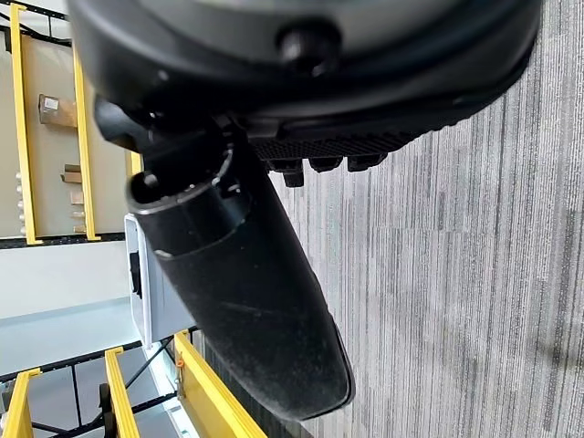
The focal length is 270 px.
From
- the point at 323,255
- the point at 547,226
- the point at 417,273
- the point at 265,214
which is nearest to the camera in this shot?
the point at 265,214

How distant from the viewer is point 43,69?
1755mm

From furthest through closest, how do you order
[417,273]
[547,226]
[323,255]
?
[323,255] > [417,273] > [547,226]

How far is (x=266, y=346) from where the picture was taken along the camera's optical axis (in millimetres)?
73

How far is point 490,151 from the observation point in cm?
52.8

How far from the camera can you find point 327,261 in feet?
2.969

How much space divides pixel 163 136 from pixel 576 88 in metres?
0.639

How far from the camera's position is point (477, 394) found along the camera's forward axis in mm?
560

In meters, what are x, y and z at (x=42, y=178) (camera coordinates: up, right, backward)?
(0.339, -1.782, -1.994)

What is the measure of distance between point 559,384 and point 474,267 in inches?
9.01

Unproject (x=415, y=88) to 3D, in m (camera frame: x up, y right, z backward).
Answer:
(0.024, 0.022, -0.048)

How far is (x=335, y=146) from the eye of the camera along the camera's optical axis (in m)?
0.069

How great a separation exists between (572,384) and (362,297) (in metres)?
0.440

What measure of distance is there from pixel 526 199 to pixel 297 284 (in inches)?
23.41

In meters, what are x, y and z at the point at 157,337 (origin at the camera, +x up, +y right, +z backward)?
(-0.431, -0.509, -1.065)

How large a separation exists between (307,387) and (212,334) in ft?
0.106

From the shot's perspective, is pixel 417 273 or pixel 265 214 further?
pixel 417 273

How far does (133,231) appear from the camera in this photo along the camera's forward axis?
51.81 inches

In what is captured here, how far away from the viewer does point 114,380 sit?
52.46 inches

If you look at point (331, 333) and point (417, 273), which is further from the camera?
point (417, 273)

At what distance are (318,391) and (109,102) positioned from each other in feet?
0.291

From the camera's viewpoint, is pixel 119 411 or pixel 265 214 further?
pixel 119 411

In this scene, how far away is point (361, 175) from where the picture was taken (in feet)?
2.544
